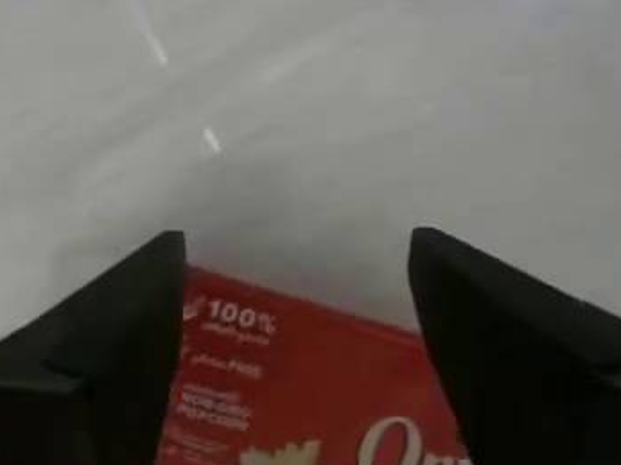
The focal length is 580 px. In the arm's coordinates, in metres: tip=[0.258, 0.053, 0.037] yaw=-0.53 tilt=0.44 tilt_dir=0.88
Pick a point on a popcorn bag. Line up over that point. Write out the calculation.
Popcorn bag: pixel (306, 395)
Going straight down, the gripper lands at: (269, 242)
Gap right in the picture ≈ 0.006 m
Gap up in the picture ≈ -0.037 m
Picture right, in the arm's axes = (cos(yaw), sin(yaw)) = (cos(-0.53), sin(-0.53)) = (0.863, -0.506)
Picture up, in the arm's axes = (-sin(yaw), cos(yaw)) = (0.506, 0.863)
Move = gap right · picture right + gap up · picture up = 0.006 · (0.863, -0.506) + (-0.037) · (0.506, 0.863) = (-0.014, -0.035) m
Target = tip + move = (0.258, 0.053) + (-0.014, -0.035) = (0.244, 0.018) m
Length of the move = √((-0.014)² + (-0.035)²) = 0.038 m
Lined up before moving (within 0.02 m)? 0.038 ≥ 0.02, so no
